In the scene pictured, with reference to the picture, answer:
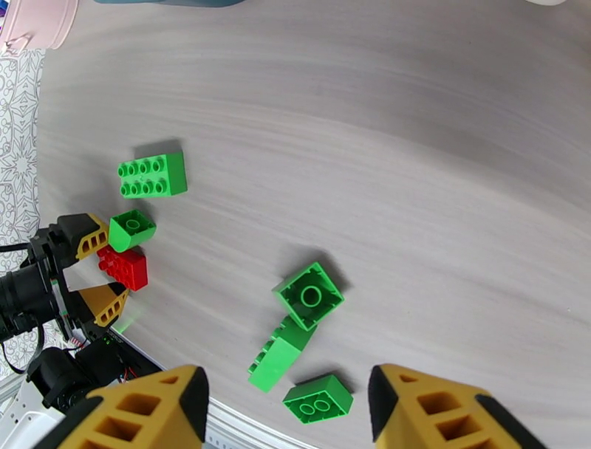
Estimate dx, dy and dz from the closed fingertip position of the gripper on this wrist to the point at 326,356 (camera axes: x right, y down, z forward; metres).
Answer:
(0.022, 0.050, 0.134)

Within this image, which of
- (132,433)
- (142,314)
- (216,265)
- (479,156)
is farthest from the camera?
(142,314)

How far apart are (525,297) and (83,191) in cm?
42.7

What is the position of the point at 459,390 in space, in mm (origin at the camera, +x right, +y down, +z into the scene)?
(44, 44, 65)

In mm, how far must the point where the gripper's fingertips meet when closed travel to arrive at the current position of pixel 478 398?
55

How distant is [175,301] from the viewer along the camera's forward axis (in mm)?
275

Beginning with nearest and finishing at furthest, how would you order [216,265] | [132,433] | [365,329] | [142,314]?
1. [132,433]
2. [365,329]
3. [216,265]
4. [142,314]

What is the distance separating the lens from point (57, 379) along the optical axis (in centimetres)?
24.4

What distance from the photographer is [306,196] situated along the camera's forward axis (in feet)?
0.634

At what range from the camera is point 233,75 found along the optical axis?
0.188m

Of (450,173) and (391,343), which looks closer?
(450,173)

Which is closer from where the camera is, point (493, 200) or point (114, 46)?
point (493, 200)

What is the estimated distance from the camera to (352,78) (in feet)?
0.529

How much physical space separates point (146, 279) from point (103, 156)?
0.133 m

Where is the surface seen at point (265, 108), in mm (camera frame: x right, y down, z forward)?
(-18, -75, 187)

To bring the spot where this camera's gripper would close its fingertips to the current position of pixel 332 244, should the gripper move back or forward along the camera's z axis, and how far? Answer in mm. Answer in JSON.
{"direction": "forward", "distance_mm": 106}

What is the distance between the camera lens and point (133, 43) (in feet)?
0.699

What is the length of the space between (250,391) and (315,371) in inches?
3.37

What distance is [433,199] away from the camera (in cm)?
16.3

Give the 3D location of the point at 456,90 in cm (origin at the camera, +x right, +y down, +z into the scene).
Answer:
(8.8, -7.5, 14.0)

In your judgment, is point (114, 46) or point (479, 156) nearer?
point (479, 156)

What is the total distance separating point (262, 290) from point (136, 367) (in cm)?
26.4

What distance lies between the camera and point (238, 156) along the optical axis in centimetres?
20.4

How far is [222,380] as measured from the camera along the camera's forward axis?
0.936ft

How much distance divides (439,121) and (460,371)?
17.2 centimetres

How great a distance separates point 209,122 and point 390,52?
5.10 inches

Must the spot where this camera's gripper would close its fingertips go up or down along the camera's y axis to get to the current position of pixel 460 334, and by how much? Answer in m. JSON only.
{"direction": "down", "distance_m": 0.023}
